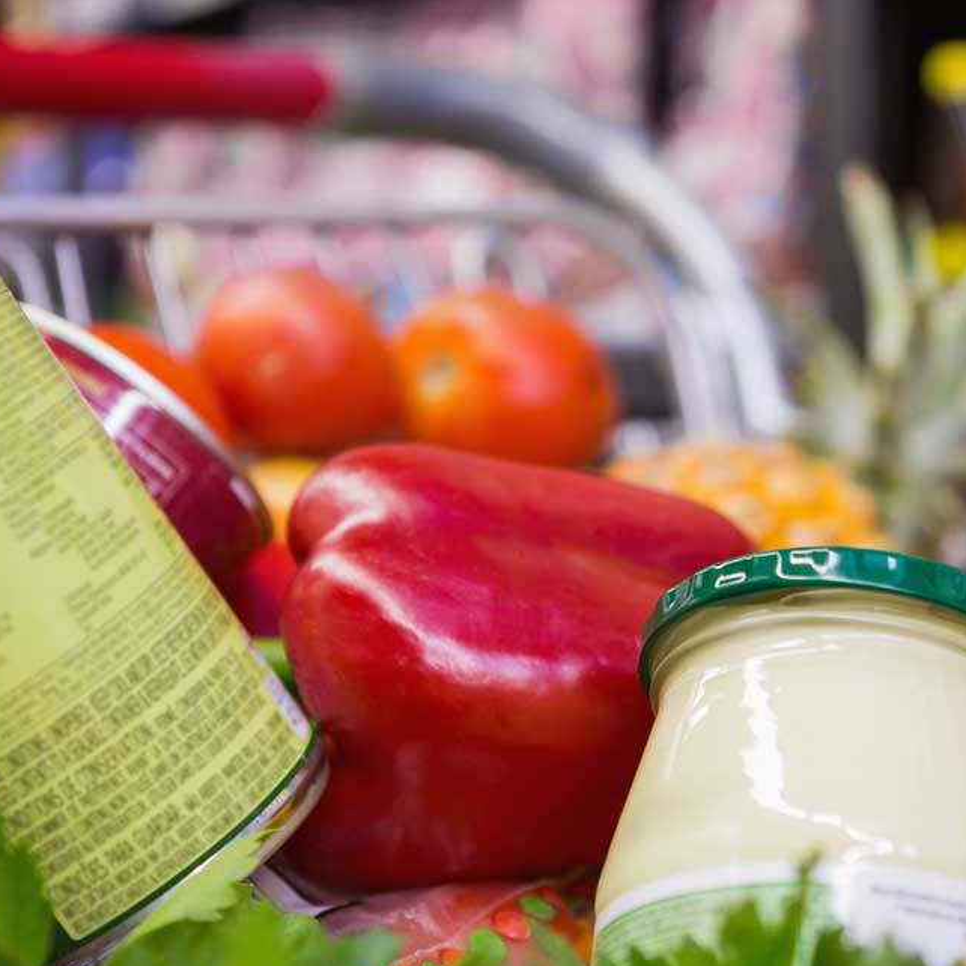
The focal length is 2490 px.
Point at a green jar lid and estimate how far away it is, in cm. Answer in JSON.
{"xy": [862, 578], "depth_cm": 43.2}
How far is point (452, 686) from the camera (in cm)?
48.5
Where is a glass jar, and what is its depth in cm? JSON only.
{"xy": [826, 757], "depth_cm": 41.6}
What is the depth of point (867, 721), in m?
0.42
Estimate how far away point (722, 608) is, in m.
0.45
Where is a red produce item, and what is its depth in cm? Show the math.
Pixel: (476, 658)
Edges: (390, 888), (543, 468)
Span in pixels = √((543 − 390)² + (888 − 468)²) = 447 px
Real span ≈ 8.9 cm
Distance from the camera = focal length × real span ÷ span in pixels = 2490 × 8.9 ÷ 447 = 49.6 cm
